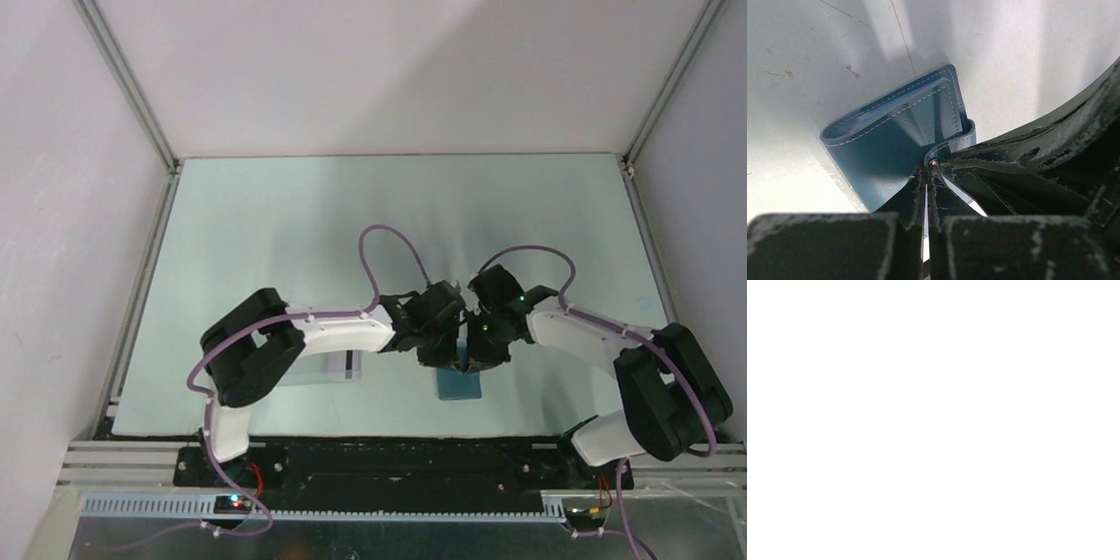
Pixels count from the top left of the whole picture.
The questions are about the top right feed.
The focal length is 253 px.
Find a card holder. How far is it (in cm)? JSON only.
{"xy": [885, 140], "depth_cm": 12.9}
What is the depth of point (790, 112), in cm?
11.4
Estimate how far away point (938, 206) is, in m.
0.086
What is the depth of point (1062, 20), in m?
0.173
